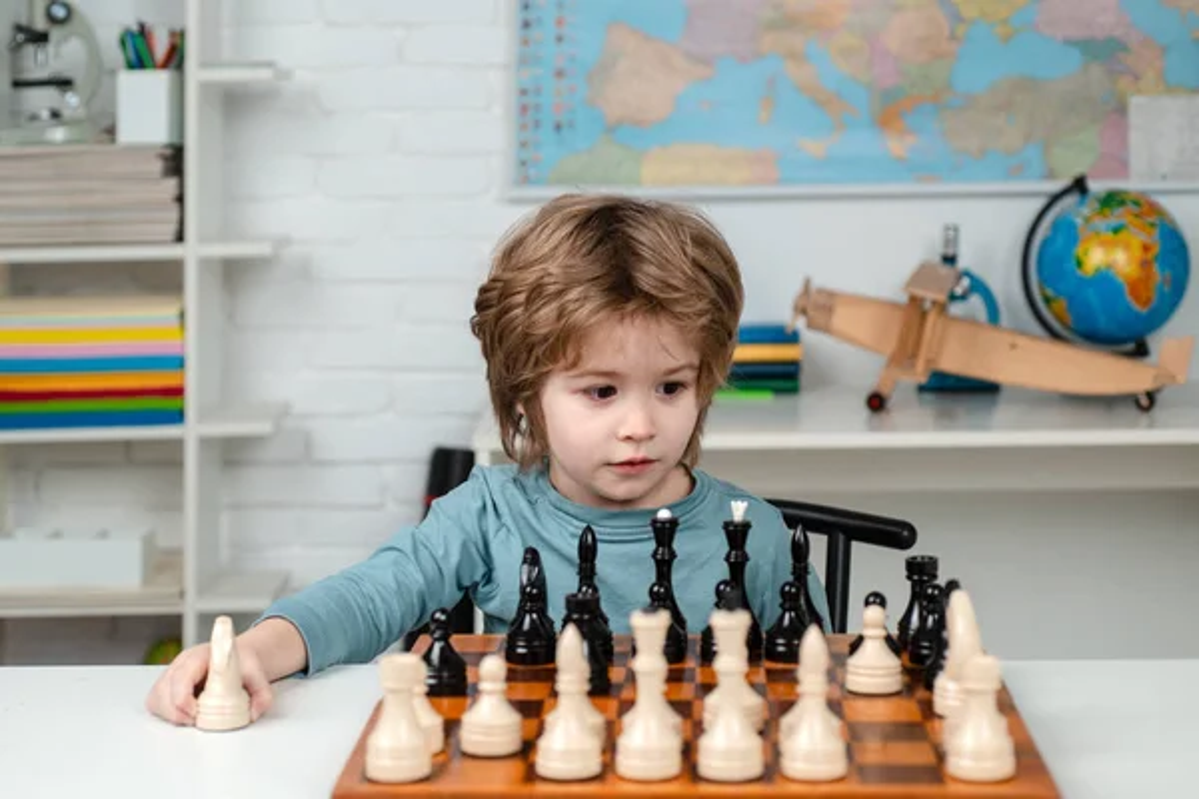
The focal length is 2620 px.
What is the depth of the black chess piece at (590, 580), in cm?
162.6
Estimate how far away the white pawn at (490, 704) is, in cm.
136.8
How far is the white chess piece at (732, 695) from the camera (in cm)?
133.9
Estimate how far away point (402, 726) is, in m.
1.341
